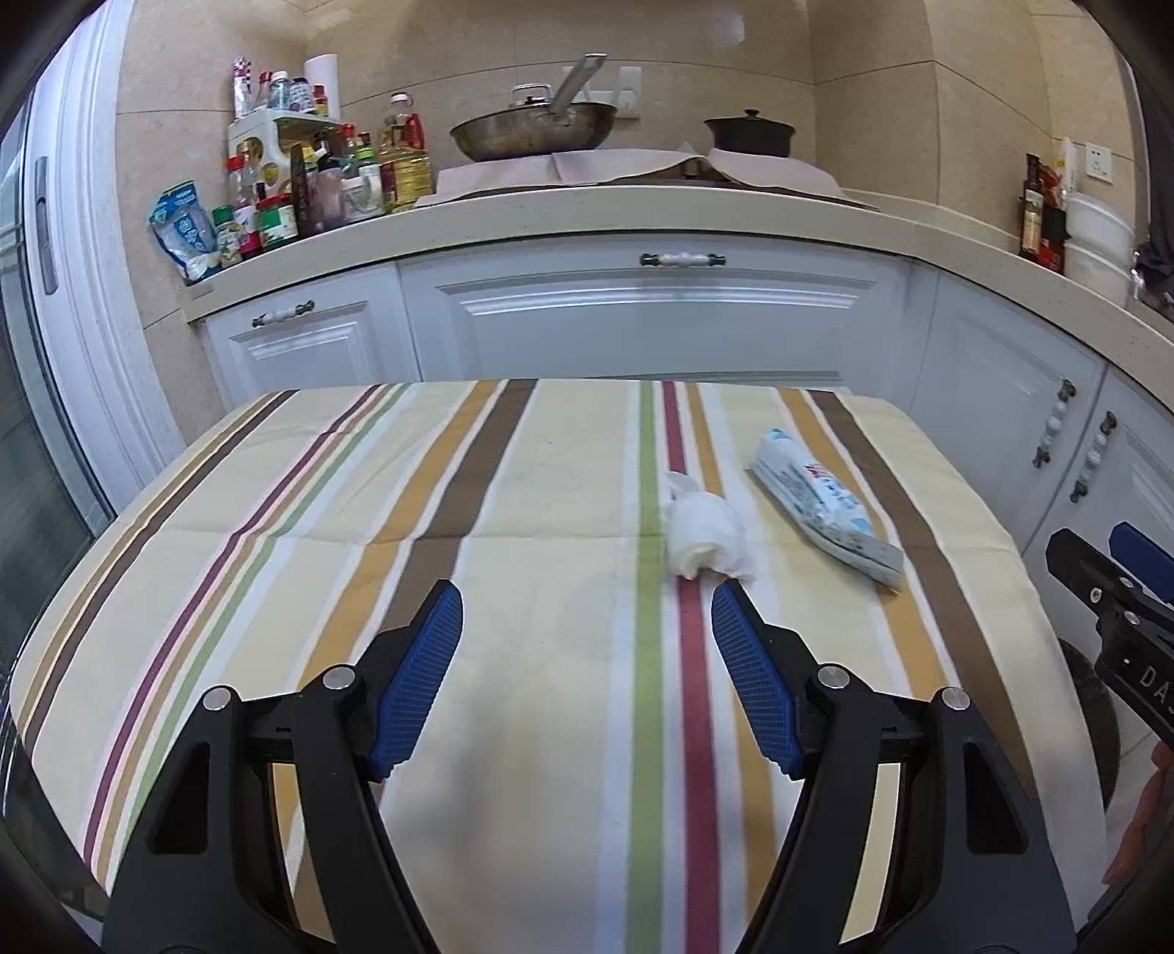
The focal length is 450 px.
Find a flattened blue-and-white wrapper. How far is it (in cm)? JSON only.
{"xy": [823, 502], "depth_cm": 21.8}
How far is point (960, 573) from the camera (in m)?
0.20
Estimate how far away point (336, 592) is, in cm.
21.8
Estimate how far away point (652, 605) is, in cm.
20.8
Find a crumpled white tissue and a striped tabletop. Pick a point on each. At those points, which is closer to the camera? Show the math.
Crumpled white tissue: at (701, 535), depth ≈ 19.4 cm
Striped tabletop: at (366, 515), depth ≈ 27.2 cm
Compare the depths: 19.4 < 27.2
Closer to the camera: crumpled white tissue
